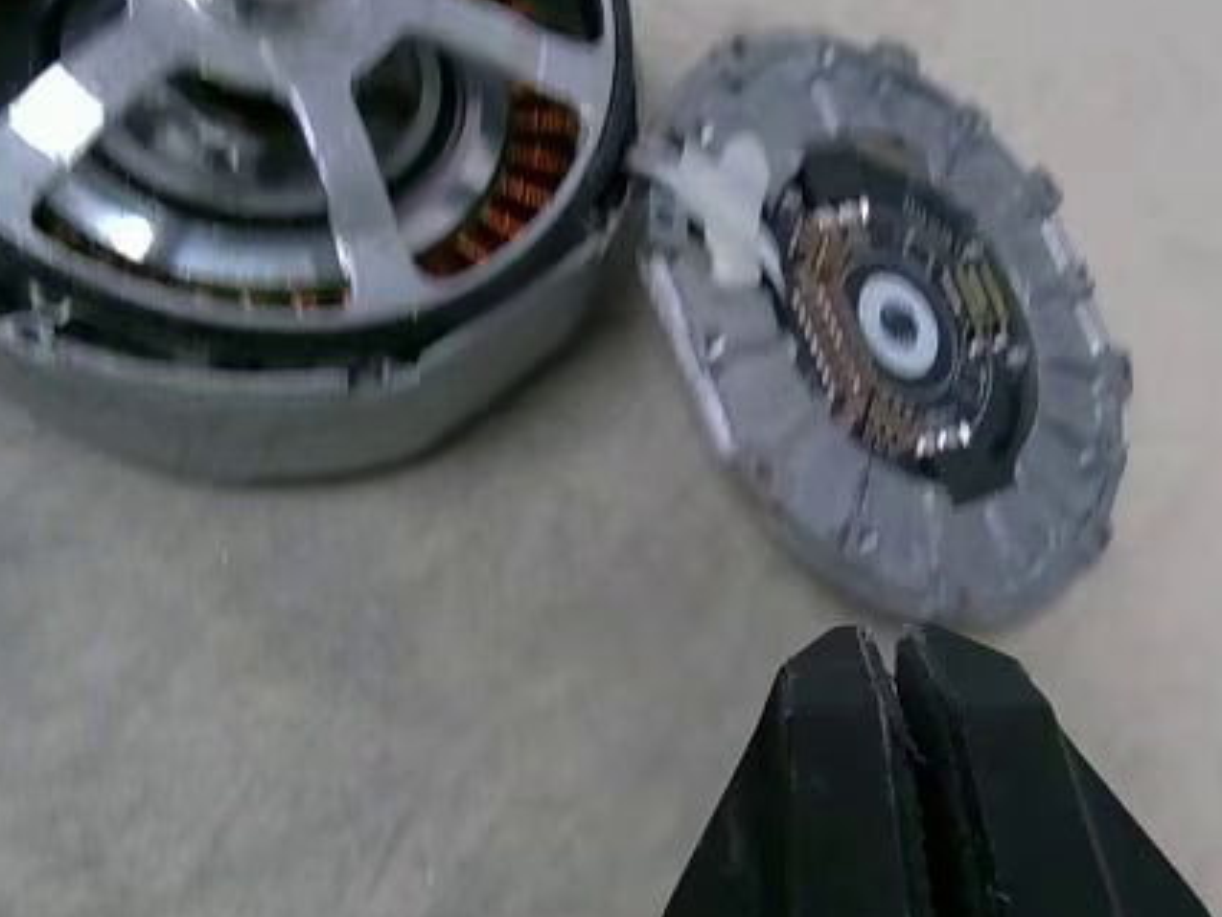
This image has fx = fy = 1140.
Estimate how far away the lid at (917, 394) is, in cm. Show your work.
True span ≈ 8.9 cm
Edge pixels: (768, 36), (1011, 620)
Span in pixels = √((1011 - 768)² + (620 - 36)²) = 633 px
Distance from the camera = focal length × true span / span in pixels = 1140 × 8.9 / 633 = 16.0 cm
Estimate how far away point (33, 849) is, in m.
0.11
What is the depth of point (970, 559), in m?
0.15
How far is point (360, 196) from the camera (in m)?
0.11
